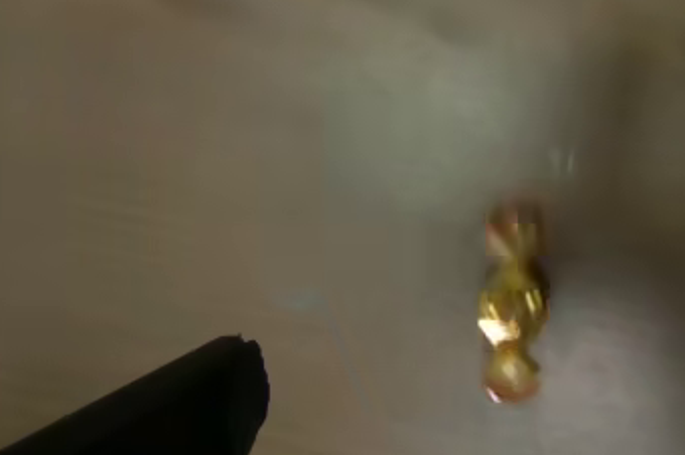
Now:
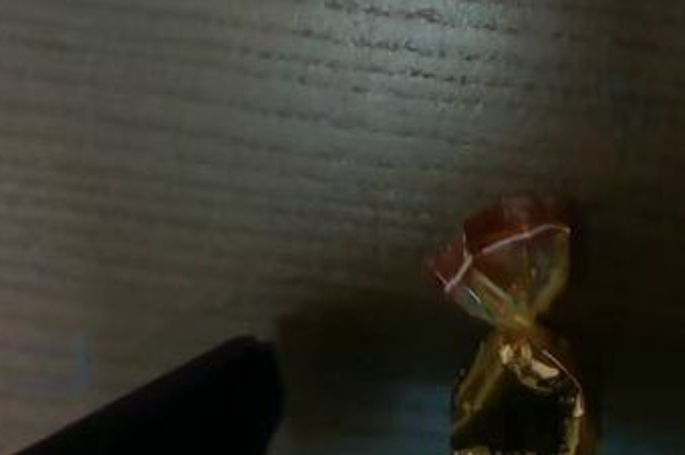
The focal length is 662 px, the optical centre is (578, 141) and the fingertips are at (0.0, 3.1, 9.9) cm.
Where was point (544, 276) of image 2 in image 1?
[525, 232]
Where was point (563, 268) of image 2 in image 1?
[533, 227]
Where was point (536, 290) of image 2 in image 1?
[521, 241]
